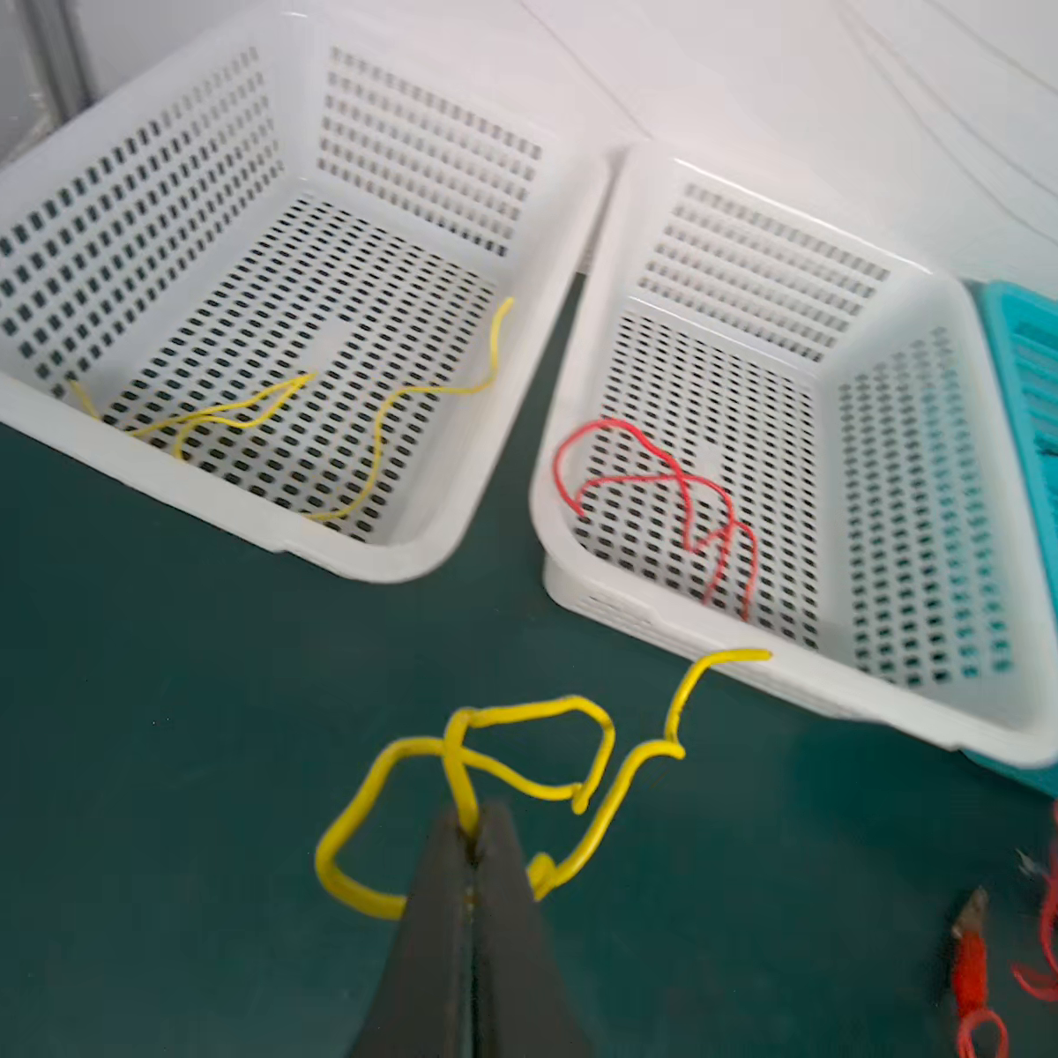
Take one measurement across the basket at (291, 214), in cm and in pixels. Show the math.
Actual size ≈ 25.8 cm
Opposite edges: (32, 150), (523, 392)
Size in the image = sqrt((523 - 32)^2 + (392 - 150)^2) = 547 px
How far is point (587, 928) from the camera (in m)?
0.278
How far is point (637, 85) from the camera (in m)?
0.397
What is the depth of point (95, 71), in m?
0.457
